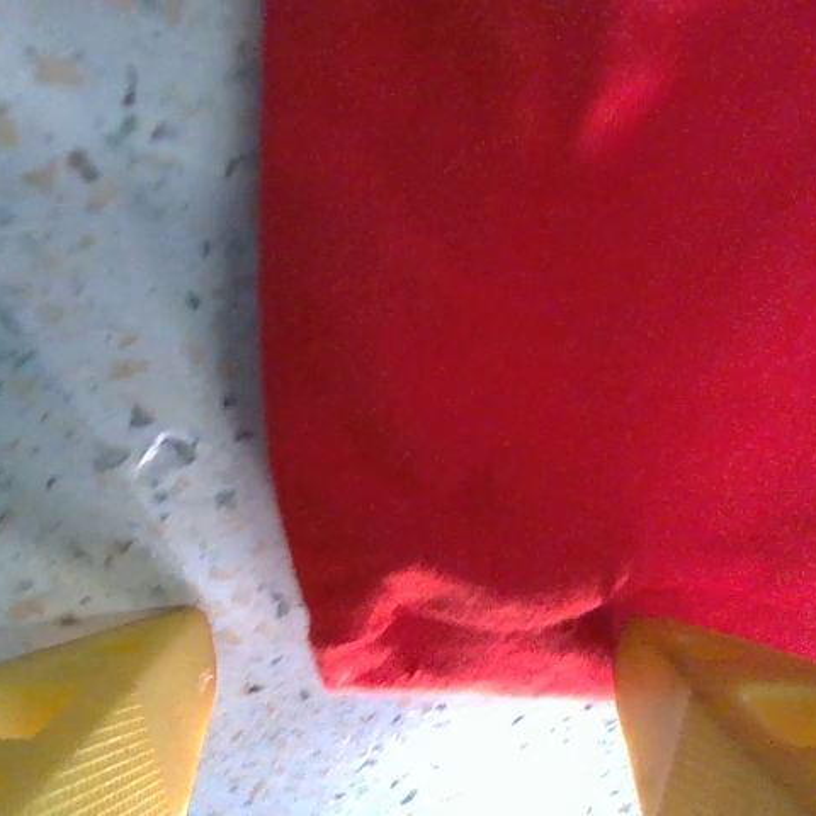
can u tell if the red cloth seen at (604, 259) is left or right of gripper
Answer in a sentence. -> The lateral correction needed for the red cloth seen at (604, 259) is to the right.
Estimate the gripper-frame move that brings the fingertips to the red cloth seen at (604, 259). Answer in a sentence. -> It's 23 millimeters to the right, 52 millimeters up and 12 millimeters forward in the gripper's frame.
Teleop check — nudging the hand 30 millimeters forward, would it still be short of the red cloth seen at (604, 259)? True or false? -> False.
